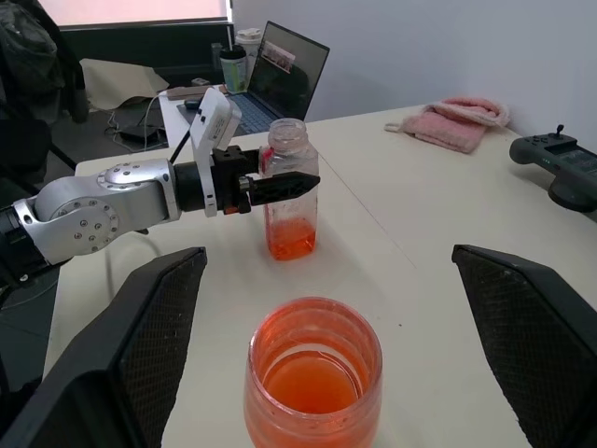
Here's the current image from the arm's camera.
So how far away from us is the bottle at <288, 204> in this picture?
Options: 0.243 m | 0.589 m | 0.378 m | 0.156 m
0.378 m
Looking at this photo, what's the depth of point <311, 252>?
Options: 0.148 m | 0.437 m | 0.749 m | 0.255 m
0.437 m
What distance separates the bottle at <288, 204> from point <557, 321>?
Options: 0.320 m | 0.183 m
0.320 m
